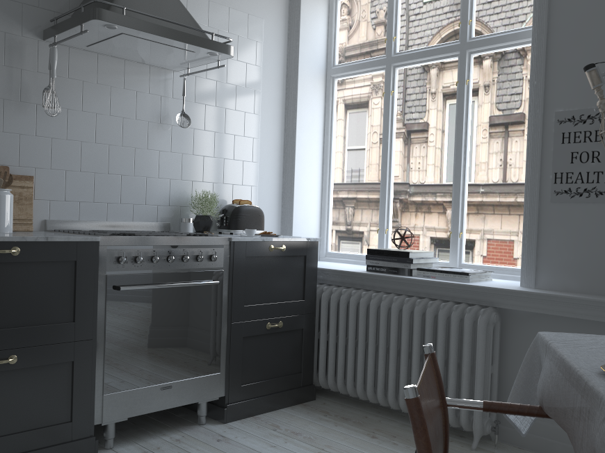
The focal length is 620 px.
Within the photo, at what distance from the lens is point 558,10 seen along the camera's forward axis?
3150 millimetres

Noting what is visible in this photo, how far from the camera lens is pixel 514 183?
3664 mm

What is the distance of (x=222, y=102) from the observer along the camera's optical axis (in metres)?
4.08

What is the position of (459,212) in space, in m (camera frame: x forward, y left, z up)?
(3.87, -0.98, 0.08)

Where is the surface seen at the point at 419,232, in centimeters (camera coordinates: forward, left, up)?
(411, -78, -4)

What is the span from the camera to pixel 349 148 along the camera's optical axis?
4.55 m

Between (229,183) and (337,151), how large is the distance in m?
0.94

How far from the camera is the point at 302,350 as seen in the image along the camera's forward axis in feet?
12.6

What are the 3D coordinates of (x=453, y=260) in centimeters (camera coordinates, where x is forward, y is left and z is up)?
(389, -95, -22)

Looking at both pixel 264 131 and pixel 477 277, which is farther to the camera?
pixel 264 131

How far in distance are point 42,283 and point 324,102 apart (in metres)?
2.67

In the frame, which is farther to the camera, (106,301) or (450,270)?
(450,270)

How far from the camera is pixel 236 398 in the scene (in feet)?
11.3

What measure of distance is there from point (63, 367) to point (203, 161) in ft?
5.56

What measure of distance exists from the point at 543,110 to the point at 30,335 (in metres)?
2.69

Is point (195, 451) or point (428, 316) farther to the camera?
point (428, 316)

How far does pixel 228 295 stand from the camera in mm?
3397

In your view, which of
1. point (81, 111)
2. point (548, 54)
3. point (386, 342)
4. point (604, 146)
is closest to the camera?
point (604, 146)

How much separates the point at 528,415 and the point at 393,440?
71.1 inches

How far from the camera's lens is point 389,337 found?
11.9 ft

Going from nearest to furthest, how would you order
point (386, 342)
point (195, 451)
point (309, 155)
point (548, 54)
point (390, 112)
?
point (195, 451)
point (548, 54)
point (386, 342)
point (390, 112)
point (309, 155)

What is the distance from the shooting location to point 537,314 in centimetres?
319

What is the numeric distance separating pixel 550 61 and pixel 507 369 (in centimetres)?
162
